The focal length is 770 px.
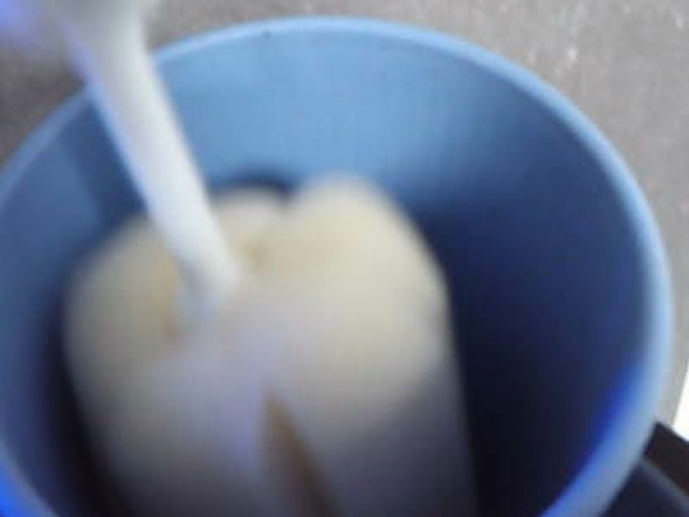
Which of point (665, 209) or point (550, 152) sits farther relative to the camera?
point (665, 209)

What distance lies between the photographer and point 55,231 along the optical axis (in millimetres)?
96

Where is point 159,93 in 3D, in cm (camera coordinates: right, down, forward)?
(-2.4, -2.2, 10.1)

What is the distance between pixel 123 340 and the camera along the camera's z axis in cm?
9.9

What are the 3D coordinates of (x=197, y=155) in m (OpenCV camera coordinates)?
(-0.021, -0.015, 0.112)

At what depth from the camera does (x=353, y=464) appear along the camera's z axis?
0.310 ft

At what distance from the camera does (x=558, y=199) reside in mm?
96

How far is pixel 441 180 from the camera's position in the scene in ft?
0.373

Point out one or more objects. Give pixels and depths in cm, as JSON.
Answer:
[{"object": "cup", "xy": [564, 240], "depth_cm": 9.7}]

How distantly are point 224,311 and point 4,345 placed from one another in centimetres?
2.7

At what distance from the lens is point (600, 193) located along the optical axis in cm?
8.8

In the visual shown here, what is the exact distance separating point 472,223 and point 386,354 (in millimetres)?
27

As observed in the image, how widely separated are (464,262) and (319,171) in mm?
26

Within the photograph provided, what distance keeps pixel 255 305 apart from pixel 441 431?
0.096ft

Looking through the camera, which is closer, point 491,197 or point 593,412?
point 593,412

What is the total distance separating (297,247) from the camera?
106mm

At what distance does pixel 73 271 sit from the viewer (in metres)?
0.101
